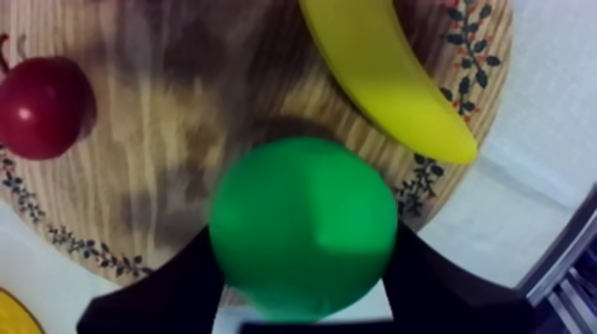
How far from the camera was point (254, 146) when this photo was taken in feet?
0.578

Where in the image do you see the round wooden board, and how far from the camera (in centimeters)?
(178, 142), 17.4 centimeters

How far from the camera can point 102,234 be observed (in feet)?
0.638

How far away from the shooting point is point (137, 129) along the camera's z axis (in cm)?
16.9

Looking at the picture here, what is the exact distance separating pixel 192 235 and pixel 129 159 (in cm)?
6.0

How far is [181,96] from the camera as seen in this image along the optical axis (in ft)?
0.533

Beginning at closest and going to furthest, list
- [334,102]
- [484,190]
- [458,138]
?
[458,138] → [334,102] → [484,190]

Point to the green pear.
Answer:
(302, 222)

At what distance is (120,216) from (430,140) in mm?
180

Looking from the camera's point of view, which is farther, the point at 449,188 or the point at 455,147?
the point at 449,188

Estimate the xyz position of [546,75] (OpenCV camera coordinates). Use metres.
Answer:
(0.147, -0.055, 0.158)

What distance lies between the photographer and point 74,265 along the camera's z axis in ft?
0.712

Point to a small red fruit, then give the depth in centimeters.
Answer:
(41, 107), 11.8 centimeters

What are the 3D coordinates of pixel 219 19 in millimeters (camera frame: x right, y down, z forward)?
(-36, -69, 145)

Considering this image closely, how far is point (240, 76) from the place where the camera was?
0.159 m

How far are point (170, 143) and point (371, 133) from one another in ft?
0.347

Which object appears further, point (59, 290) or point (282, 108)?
point (59, 290)

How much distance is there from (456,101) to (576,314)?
1.065ft

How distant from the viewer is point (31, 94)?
0.374ft

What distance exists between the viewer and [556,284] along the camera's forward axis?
253 millimetres
